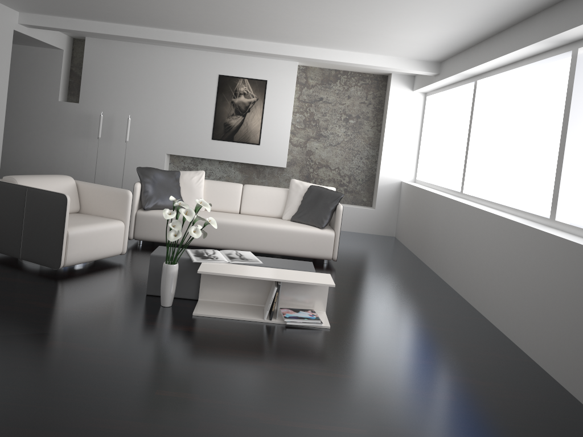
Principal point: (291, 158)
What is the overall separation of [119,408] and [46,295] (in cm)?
161

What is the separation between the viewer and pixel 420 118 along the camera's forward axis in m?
7.72

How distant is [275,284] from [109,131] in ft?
16.6

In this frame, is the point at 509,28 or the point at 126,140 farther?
the point at 126,140

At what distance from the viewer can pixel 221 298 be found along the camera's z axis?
3777mm

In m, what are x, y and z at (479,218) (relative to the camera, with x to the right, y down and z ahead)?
(1.72, 0.55, 4.59)

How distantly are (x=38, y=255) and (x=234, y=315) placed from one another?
1768 millimetres

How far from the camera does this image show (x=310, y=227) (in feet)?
17.8

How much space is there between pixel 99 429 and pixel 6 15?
5547 millimetres

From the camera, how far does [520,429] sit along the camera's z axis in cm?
248

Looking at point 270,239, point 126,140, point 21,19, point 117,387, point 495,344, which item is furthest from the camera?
point 126,140

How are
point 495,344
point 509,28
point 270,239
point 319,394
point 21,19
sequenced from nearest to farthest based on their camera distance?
point 319,394, point 495,344, point 509,28, point 270,239, point 21,19

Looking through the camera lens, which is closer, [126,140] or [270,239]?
[270,239]

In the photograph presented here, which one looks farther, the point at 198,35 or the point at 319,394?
the point at 198,35

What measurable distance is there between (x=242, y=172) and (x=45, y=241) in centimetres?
417

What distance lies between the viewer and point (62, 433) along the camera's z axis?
79.9 inches

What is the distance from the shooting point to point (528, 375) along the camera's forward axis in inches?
124

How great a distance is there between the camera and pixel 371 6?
14.0ft

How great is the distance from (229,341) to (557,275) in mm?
2140

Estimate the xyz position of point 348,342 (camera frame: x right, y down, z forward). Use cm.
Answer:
(38, 122, 333)

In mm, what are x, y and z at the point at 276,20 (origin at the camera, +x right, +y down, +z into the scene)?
(-149, -1418, 5162)

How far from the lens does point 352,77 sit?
314 inches

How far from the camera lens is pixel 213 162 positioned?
7990mm
